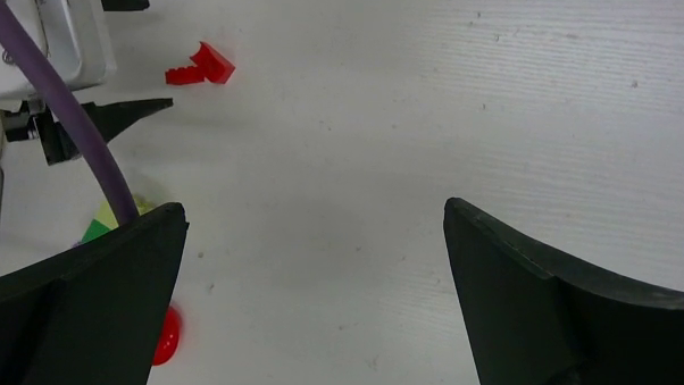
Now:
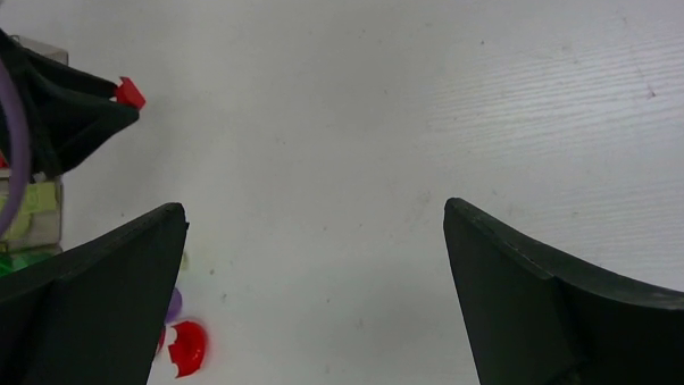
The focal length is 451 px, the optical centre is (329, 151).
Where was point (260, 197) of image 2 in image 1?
[281, 186]
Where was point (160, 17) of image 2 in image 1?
out of view
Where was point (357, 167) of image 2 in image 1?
[417, 188]
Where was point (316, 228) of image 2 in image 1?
[345, 244]
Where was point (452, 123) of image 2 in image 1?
[556, 172]
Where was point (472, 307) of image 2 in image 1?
on the gripper
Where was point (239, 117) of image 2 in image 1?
[272, 76]
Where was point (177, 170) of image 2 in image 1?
[174, 120]
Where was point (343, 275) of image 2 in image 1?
[366, 305]
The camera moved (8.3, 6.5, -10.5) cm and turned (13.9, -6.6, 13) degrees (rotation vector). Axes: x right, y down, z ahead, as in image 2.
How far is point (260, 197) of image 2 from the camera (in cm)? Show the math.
In image 1: (281, 186)
Lens distortion: small
Corrected for the turn = (281, 186) rotated by (-13.9, 6.6, -13) degrees = (354, 304)
Shift in y = 304 − 197 = 107 px
Pixels from centre = 304 − 151 = 153 px
Depth = (focal length × move down − pixels from centre × move ahead) ÷ shift = (451 × 6.5 − 153 × (-10.5)) ÷ 107 = (2931.5 − (-1606.5)) ÷ 107 = 4538 ÷ 107 = 42.4 cm
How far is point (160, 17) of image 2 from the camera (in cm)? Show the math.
In image 1: out of view, so can't triangulate
Estimated depth ≈ 48.5 cm
